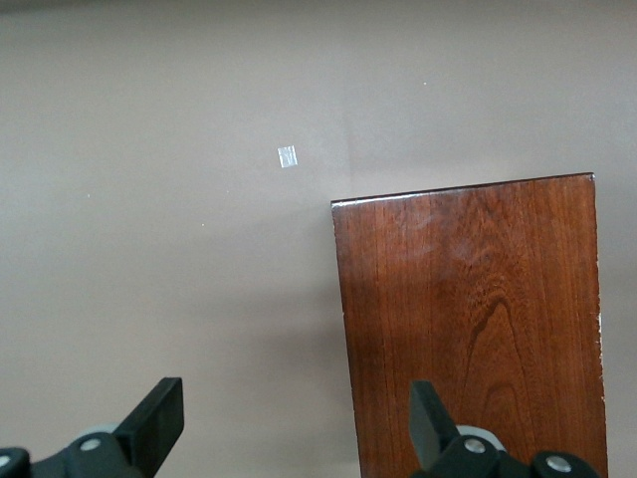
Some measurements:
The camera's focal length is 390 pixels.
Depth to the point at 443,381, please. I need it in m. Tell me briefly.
Approximately 0.390 metres.
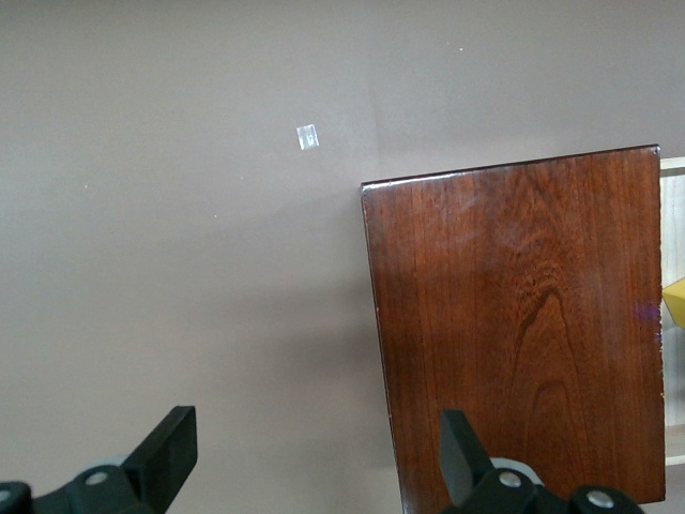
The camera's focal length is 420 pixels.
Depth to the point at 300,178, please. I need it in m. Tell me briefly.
Approximately 0.559 metres.
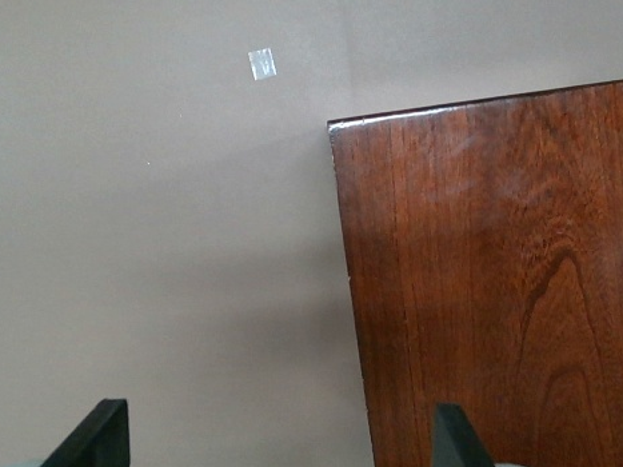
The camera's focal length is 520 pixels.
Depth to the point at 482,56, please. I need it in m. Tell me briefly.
Approximately 0.540 metres.
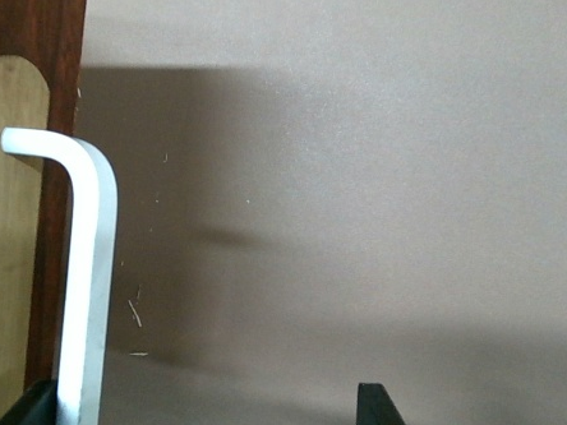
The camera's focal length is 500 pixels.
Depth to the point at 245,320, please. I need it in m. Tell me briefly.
Approximately 0.275 metres.
